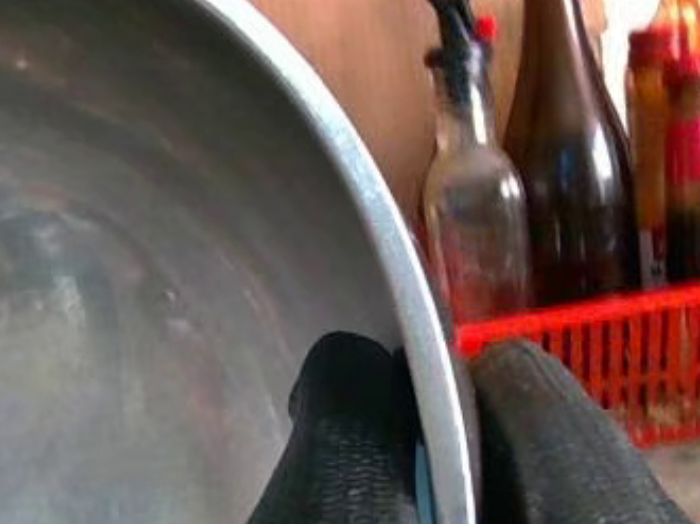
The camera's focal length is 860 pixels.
Input: Tell me how far into the scene the point at (141,115) sits, measured from the camera. Use a full sentence.
Output: In this image, the depth of the point at (141,115) is roughly 12.2 cm.
Input: closest to cam between the point at (571,155) and the point at (338,418)? Use a full sentence.
Output: Comparing how far the point at (571,155) and the point at (338,418) are from the camera, the nearer is the point at (338,418).
Input: Which of the point at (117,414) and the point at (622,132) is at the greater distance from the camera? Use a full sentence.
Output: Comparing the point at (117,414) with the point at (622,132), the object at greater depth is the point at (622,132).
Input: Distance from camera to the point at (35,81): does it exceed 30 cm?
Output: No.
Input: how far away is the point at (96,319) from the camera in this shot
Use a full sentence.
Output: From the viewpoint of this photo, the point at (96,319) is 13.2 cm away.
